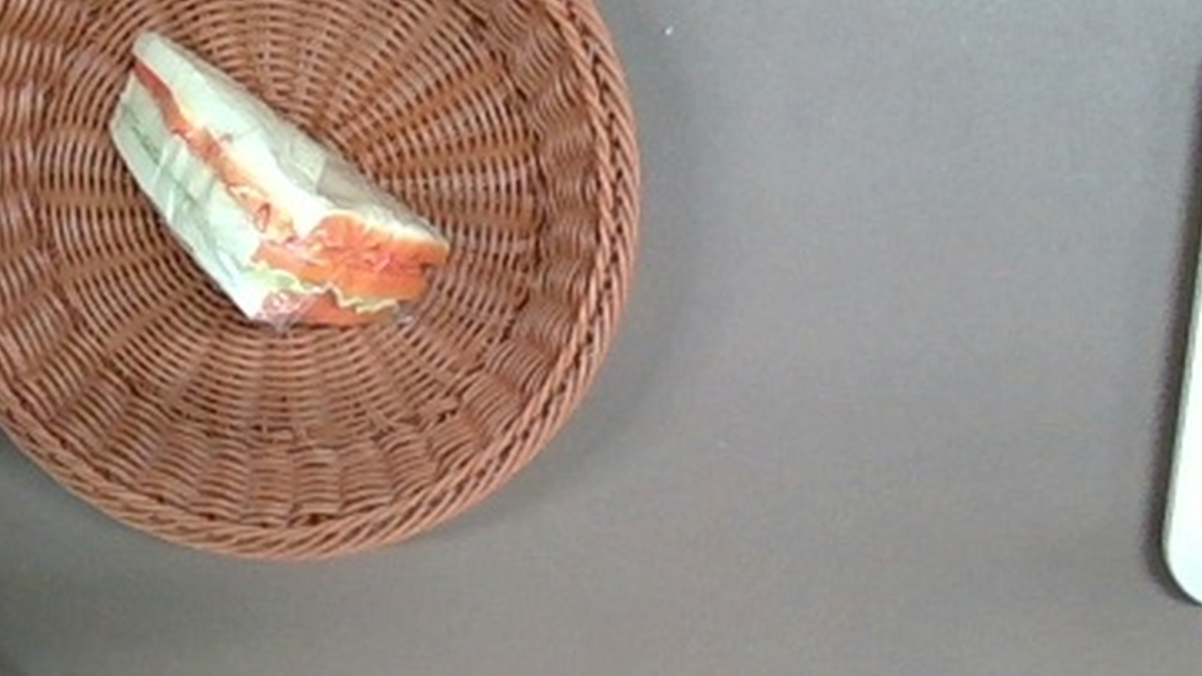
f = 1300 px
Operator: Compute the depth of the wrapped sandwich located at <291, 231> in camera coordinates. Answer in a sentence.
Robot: The wrapped sandwich located at <291, 231> sits 44.1 centimetres from the camera.
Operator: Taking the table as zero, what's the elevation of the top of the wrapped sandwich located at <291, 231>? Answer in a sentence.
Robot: The top of the wrapped sandwich located at <291, 231> is 12.7 centimetres above the table.
